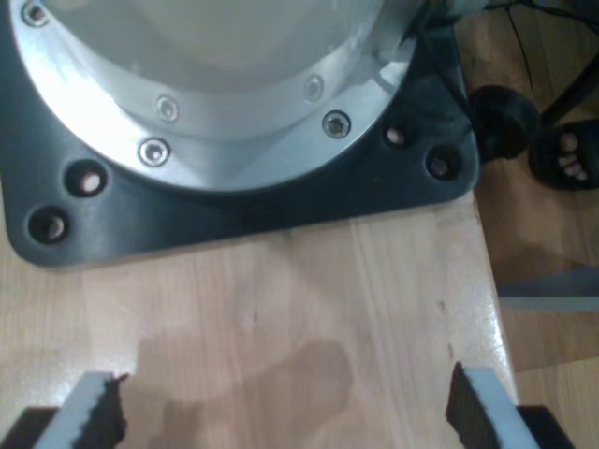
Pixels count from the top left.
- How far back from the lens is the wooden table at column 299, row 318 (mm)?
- ~181 mm
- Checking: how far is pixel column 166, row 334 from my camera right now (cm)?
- ~17.6 cm
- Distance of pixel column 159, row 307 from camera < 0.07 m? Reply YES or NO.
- NO
